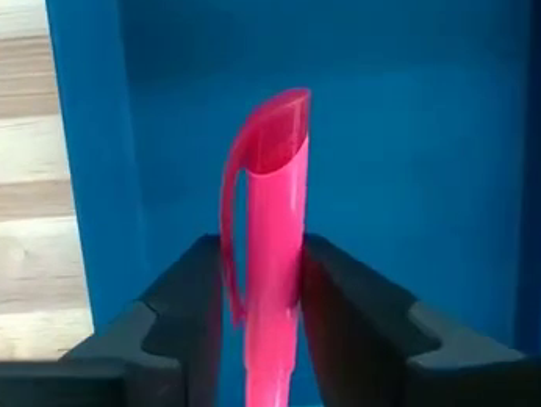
I need the distance from the fingertips to the pink pen at 268,238.
[a] 41 millimeters
[b] 14 millimeters
[c] 24 millimeters
[d] 72 millimeters
[b]
